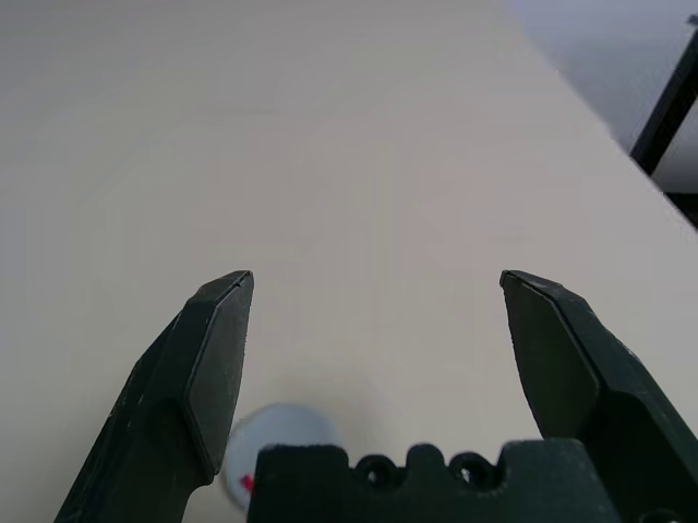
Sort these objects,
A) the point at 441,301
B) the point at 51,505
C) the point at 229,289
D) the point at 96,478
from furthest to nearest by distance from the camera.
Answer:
the point at 441,301 > the point at 51,505 > the point at 229,289 > the point at 96,478

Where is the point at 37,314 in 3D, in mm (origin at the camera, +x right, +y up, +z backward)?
(-178, -31, -247)

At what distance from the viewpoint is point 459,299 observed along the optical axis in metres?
0.256

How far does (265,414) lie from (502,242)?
7.66 inches

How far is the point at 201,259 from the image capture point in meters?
0.283

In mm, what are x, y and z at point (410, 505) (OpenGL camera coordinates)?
(8, -30, -52)

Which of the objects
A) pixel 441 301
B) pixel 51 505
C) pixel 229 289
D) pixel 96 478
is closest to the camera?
pixel 96 478

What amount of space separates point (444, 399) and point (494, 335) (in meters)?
0.053

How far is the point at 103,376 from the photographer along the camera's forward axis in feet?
0.708

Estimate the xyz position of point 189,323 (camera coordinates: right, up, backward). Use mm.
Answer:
(-34, -14, -95)

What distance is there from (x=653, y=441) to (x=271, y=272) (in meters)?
0.227

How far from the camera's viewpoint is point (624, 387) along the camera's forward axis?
75 millimetres

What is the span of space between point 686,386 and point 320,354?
7.22 inches

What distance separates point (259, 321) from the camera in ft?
0.793

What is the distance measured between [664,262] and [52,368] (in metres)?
0.371

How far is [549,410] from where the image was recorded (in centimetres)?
9.4

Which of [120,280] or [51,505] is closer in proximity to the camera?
[51,505]

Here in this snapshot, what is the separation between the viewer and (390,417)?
0.652ft

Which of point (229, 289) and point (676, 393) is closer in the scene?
point (229, 289)

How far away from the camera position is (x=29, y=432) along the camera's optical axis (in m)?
0.193

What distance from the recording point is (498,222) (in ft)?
1.026

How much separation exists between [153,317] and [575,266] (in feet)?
0.864

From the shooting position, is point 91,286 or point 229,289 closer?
point 229,289
